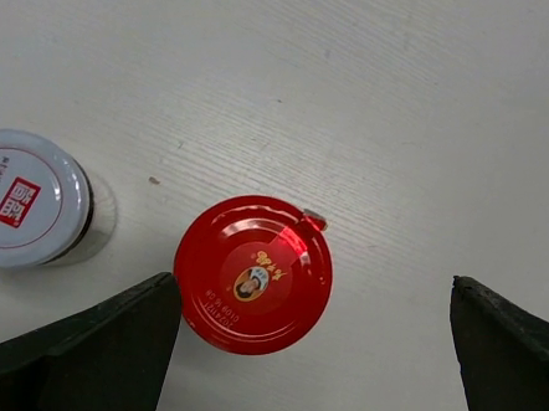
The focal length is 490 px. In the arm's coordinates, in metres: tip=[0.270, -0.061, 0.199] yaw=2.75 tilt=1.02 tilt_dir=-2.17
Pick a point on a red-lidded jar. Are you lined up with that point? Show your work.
Red-lidded jar: at (254, 263)
Where the gripper would land if lowered vertically: (277, 283)
Offset right in the picture ≈ -0.009 m
Offset up in the picture ≈ 0.008 m
Picture right, in the arm's axes = (cos(yaw), sin(yaw)) = (cos(2.75), sin(2.75)) = (-0.924, 0.382)
Picture up, in the arm's axes = (-sin(yaw), cos(yaw)) = (-0.382, -0.924)
Move = offset right · picture right + offset up · picture up = -0.009 · (-0.924, 0.382) + 0.008 · (-0.382, -0.924) = (0.005, -0.011) m
Target = tip + move = (0.270, -0.061) + (0.005, -0.011) = (0.275, -0.072) m
Length of the move = √(0.005² + (-0.011)²) = 0.012 m
Lined up (within 0.02 m)? 0.012 < 0.02, so yes
